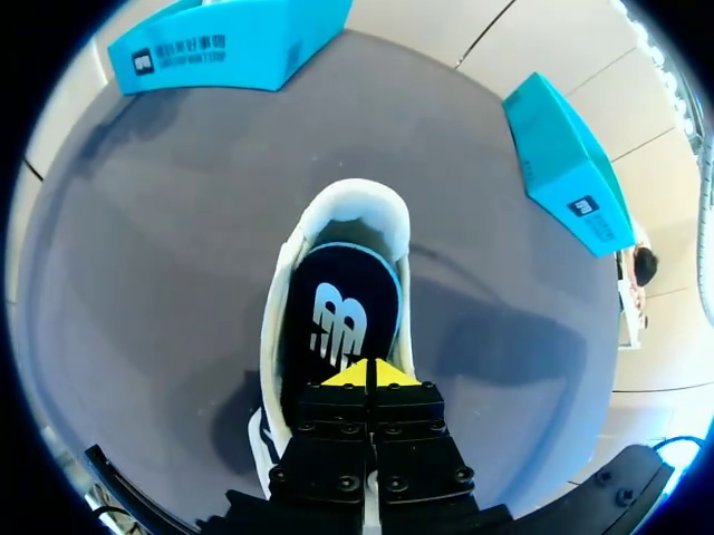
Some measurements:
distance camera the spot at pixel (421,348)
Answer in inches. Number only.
8.3
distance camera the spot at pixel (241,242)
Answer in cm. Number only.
17.8
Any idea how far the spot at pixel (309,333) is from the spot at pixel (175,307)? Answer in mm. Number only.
145
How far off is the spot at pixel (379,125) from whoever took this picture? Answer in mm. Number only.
248
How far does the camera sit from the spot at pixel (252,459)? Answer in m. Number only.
0.140
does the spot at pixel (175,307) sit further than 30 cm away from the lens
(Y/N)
N
